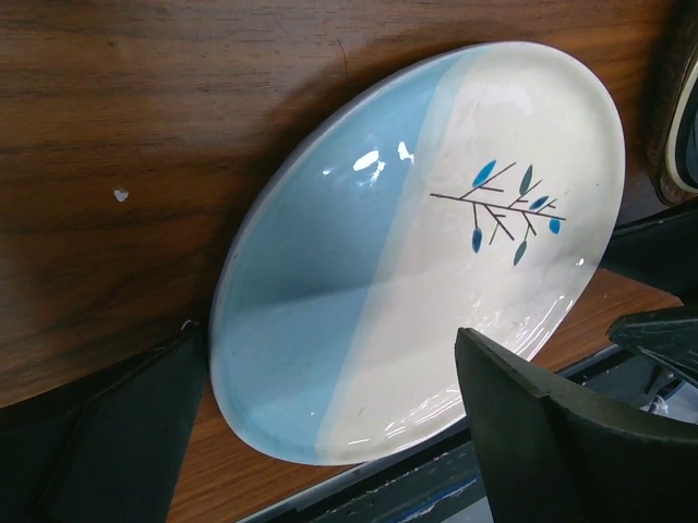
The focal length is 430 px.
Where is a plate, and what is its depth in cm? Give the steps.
Pixel: (452, 202)
Endpoints: (224, 415), (604, 89)
Span in the image = sqrt((604 - 224)^2 + (415 - 89)^2) = 501 px
Actual span: about 19.1 cm
Distance from the camera = focal length * actual span / span in the image = 430 * 19.1 / 501 = 16.4 cm
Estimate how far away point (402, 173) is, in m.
0.145
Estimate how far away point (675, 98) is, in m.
0.178
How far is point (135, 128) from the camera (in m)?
0.108
